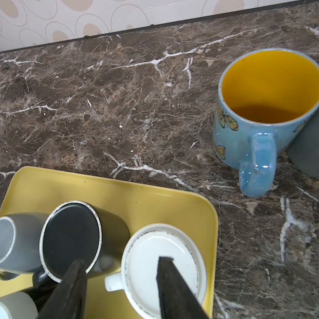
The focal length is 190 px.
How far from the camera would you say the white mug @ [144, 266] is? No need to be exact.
It's about 191 millimeters away.

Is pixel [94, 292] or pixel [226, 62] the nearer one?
Pixel [94, 292], by the look of it.

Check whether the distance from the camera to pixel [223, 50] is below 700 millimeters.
Yes.

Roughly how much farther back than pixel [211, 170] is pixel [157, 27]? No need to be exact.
I'd say 139 millimeters.

